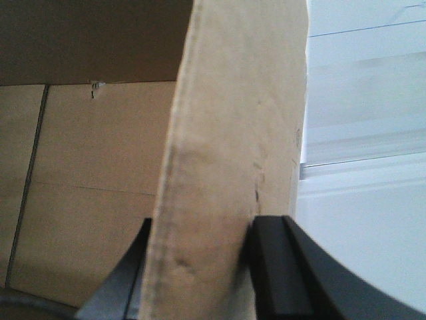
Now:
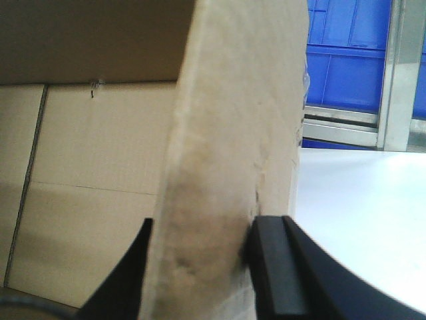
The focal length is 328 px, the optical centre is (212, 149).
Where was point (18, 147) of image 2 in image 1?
[21, 149]
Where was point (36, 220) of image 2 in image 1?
[39, 221]
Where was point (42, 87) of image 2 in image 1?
[42, 87]
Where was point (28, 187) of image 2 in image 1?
[29, 188]
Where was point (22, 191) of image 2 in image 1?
[23, 192]
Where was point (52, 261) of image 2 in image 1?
[56, 261]
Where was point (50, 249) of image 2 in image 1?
[54, 250]
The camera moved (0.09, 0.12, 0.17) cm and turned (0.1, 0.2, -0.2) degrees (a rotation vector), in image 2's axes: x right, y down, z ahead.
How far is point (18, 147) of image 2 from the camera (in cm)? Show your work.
Match in image 1: (21, 149)
Lens distortion: small
Corrected for the turn = (21, 149) rotated by (-0.1, -0.2, 0.2) degrees = (19, 149)
Disparity in y = 149 - 147 = 2 px, too small to triangulate
Depth by eye ≈ 42.5 cm
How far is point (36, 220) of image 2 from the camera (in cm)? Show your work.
Match in image 1: (39, 221)
Lens distortion: small
Corrected for the turn = (39, 221) rotated by (-0.1, -0.2, 0.2) degrees = (37, 221)
Disparity in x = 37 - 36 = 1 px, too small to triangulate
Depth by eye ≈ 39.3 cm
